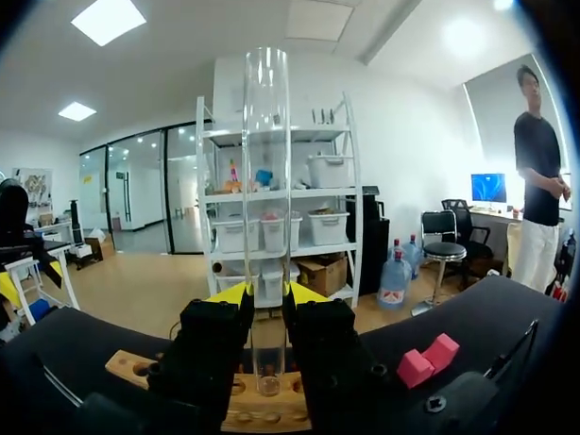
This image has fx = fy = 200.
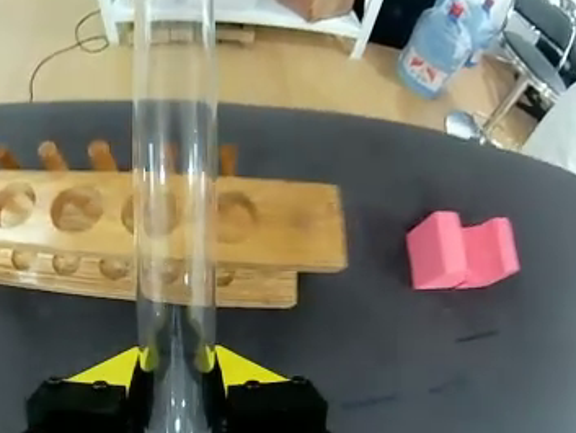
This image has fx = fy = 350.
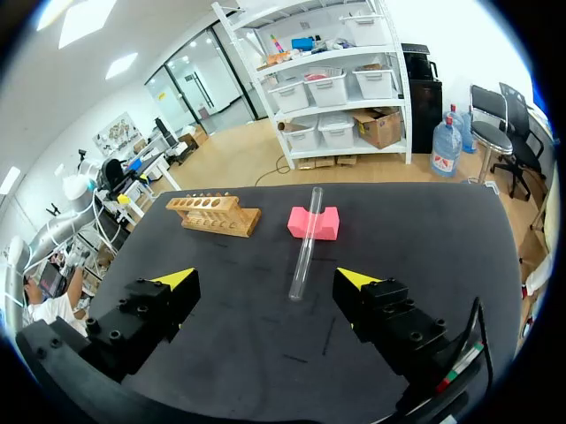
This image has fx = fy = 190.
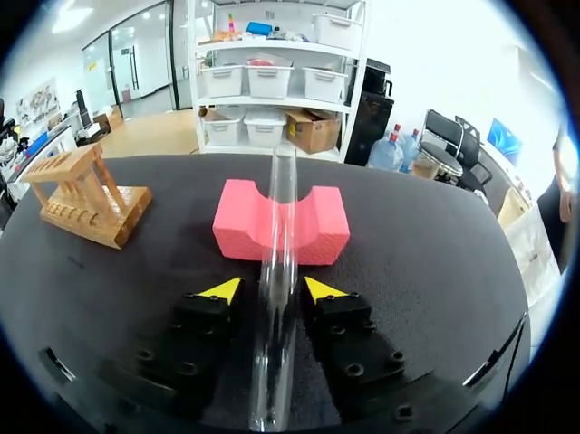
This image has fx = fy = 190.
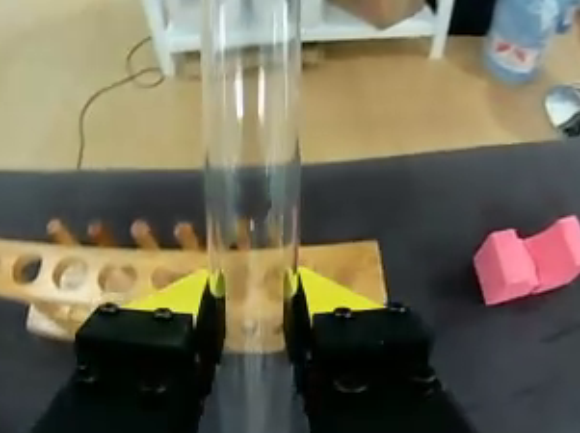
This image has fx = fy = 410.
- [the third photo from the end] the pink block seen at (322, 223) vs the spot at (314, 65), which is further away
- The spot at (314, 65).
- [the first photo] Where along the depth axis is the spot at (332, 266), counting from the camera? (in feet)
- 4.8 ft.
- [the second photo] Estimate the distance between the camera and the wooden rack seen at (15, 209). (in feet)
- 0.4 ft.
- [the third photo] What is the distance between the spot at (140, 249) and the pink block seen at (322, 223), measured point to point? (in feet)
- 1.9 ft.
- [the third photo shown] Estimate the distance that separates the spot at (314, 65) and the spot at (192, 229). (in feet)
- 5.7 ft.
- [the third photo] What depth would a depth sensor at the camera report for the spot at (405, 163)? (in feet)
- 4.3 ft.
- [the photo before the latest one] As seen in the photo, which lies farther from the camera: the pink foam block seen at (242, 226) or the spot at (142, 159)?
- The spot at (142, 159).
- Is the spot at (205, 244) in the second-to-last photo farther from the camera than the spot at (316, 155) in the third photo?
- No.
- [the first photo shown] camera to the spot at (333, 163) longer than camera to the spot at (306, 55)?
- No.
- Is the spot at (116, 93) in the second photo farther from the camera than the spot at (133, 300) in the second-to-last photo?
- Yes.
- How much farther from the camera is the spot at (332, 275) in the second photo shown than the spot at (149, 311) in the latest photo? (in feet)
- 0.4 ft.
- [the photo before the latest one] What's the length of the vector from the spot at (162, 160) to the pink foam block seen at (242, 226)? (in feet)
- 0.6 ft.
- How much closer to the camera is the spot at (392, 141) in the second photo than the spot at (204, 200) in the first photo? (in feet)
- 3.3 ft.
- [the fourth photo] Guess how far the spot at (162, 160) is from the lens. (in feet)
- 0.7 ft.
